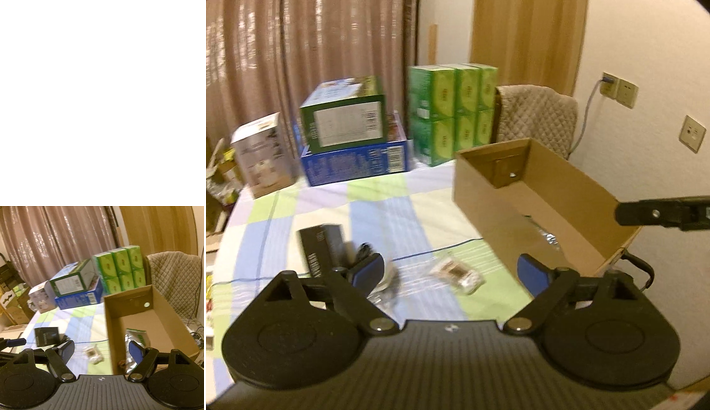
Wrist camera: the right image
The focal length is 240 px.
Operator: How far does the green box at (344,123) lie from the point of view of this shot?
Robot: roughly 48.2 centimetres
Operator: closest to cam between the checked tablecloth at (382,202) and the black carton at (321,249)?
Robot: the black carton
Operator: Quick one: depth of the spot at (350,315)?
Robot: roughly 6.3 centimetres
